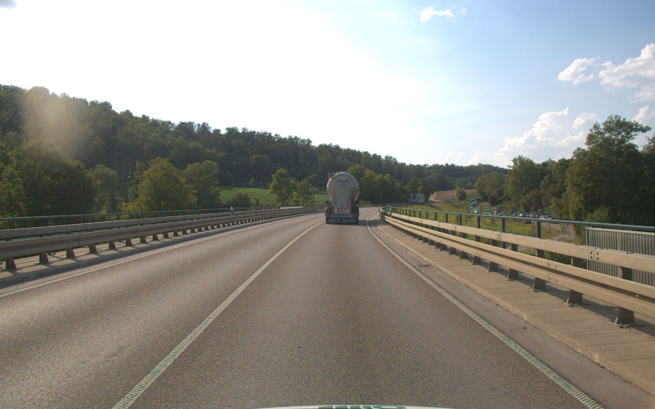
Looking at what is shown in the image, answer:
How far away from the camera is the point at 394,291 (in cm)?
875

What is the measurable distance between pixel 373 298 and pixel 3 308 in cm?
493

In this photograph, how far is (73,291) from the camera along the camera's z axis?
28.1 feet

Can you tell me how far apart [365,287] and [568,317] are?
3546mm

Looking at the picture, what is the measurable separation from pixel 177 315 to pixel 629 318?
17.2ft

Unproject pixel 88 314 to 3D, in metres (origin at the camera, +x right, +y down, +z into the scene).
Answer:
(-3.05, 1.34, 6.88)

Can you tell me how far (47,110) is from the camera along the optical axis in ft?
229

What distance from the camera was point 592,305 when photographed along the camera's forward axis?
273 inches

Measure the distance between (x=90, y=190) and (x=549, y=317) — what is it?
168 feet

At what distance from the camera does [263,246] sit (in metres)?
17.1

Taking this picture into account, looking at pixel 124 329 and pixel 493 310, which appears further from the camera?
pixel 493 310

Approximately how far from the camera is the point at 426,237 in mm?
19820

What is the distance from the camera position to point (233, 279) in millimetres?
9858

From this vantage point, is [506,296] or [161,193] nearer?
[506,296]

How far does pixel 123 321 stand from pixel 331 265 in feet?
20.6

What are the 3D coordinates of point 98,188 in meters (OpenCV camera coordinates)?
(-22.02, -1.11, 51.78)

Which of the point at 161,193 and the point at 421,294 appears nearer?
the point at 421,294

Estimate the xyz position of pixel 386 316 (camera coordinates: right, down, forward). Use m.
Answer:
(0.68, 1.39, 6.96)

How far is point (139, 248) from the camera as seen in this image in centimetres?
1594

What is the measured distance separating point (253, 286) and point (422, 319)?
134 inches

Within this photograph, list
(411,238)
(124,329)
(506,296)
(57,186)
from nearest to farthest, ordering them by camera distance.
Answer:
(124,329) → (506,296) → (411,238) → (57,186)

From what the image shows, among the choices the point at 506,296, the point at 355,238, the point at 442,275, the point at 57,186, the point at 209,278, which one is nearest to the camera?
the point at 506,296

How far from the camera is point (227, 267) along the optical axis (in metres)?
11.9
